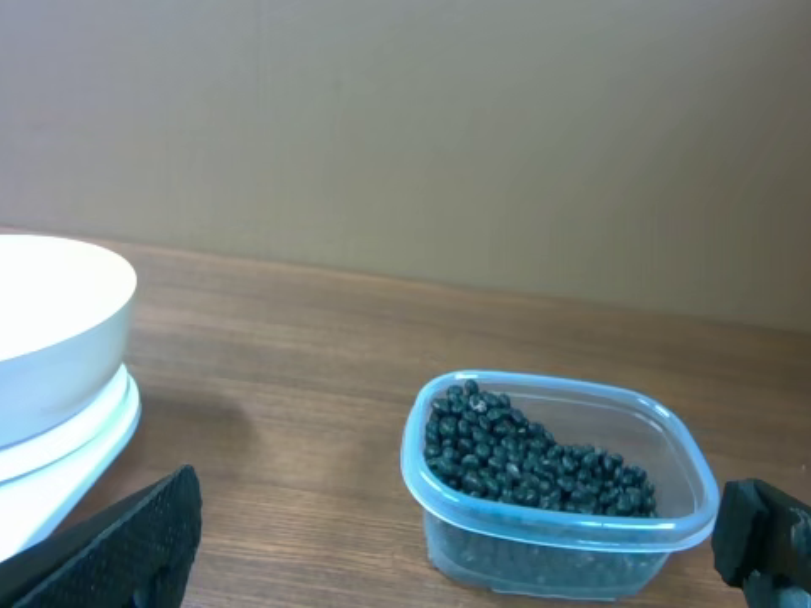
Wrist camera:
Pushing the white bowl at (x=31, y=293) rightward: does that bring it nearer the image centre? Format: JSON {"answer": "yes"}
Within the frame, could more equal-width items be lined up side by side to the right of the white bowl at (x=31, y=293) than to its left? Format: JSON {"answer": "yes"}
